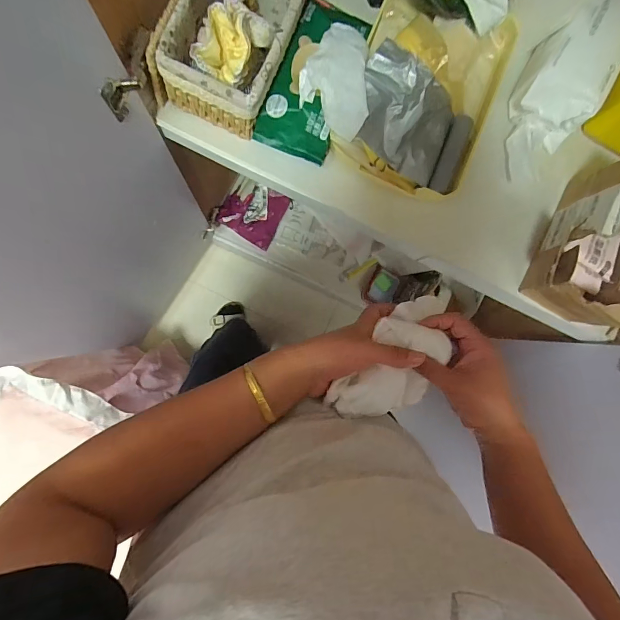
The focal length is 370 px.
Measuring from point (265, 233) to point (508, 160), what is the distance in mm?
700

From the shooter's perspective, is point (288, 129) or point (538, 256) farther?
point (538, 256)

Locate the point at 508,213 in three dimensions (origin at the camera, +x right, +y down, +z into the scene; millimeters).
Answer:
(303, -147, 572)

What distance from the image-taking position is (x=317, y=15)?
49.2 centimetres

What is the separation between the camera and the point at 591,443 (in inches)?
22.95

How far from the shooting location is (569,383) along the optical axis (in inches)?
24.12

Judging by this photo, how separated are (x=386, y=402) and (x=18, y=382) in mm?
718

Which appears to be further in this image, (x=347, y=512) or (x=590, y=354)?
(x=590, y=354)

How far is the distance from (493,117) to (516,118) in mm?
32

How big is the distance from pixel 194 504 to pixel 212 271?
102.2 cm

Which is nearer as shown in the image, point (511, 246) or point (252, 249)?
point (511, 246)

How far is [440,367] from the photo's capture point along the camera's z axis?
37.5cm

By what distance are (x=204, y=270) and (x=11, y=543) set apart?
1.05 m

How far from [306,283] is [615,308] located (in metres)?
0.81

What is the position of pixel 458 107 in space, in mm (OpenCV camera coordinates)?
(205, -279, 519)

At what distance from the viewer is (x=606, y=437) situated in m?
0.56

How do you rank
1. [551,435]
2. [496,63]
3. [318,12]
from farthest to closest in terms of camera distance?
[551,435]
[496,63]
[318,12]

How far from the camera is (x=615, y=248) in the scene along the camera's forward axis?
1.759ft

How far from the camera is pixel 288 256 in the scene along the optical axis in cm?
115.2

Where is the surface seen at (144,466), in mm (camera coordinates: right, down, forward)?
(-121, 115, 275)

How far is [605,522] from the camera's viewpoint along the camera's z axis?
1.846 ft

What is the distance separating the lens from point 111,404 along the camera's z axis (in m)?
0.77

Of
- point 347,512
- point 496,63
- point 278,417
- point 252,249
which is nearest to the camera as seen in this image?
point 347,512
